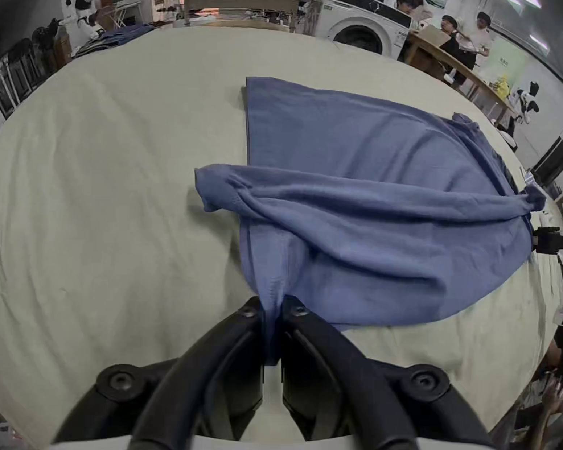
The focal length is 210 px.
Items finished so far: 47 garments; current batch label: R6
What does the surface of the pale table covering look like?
It is plain, with soft wrinkles and creases across it.
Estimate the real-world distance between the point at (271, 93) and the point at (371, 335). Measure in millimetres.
289 millimetres.
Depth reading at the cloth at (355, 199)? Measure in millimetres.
170 millimetres.
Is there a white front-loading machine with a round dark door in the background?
Yes, there is
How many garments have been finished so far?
47 garments
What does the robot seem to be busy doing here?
It seems to be handling a piece of blue fabric, perhaps to fold it or spread it out.
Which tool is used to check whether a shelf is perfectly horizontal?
A spirit level
